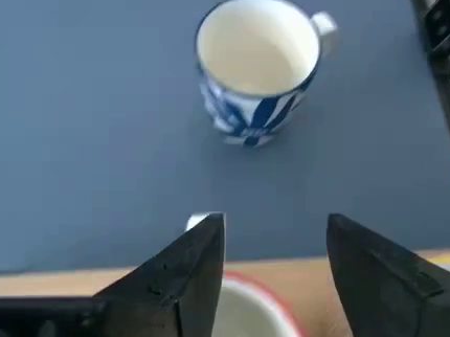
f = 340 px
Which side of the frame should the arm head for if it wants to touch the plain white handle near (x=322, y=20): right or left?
right
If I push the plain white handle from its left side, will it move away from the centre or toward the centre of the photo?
away from the centre
